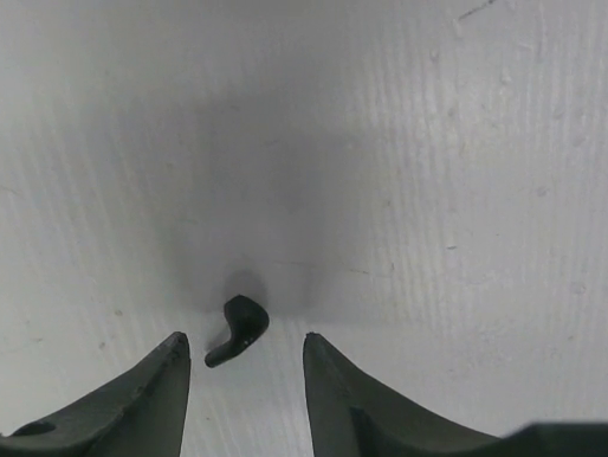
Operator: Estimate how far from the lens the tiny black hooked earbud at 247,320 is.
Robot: 155 mm
